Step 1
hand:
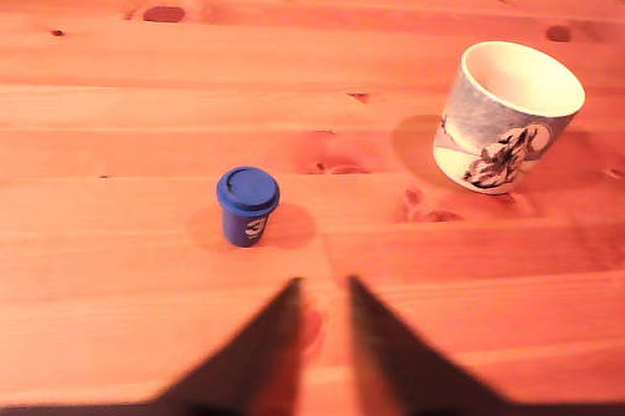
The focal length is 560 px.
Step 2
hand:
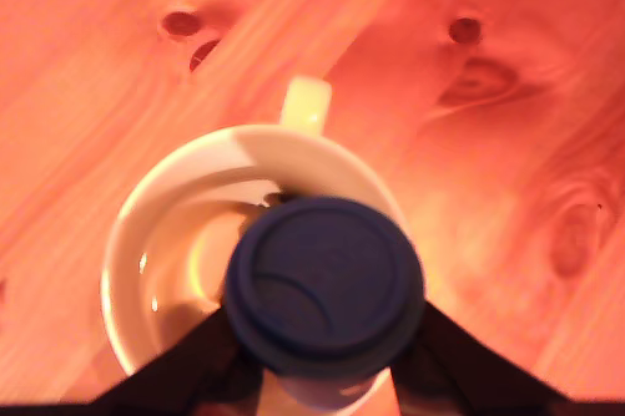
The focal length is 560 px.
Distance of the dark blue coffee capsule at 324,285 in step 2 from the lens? 9.9 cm
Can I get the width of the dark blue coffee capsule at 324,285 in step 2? 3.5 cm
